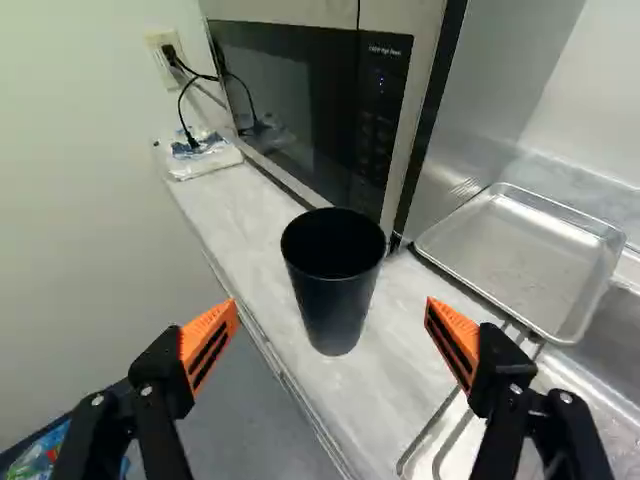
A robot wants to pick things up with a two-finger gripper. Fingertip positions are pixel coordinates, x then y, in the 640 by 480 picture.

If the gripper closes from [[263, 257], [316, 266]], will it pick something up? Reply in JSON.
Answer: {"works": true}

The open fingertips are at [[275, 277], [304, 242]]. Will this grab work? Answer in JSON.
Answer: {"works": false, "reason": "finger_hits_object"}

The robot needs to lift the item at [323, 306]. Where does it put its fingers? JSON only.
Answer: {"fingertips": [[285, 292], [389, 275]]}

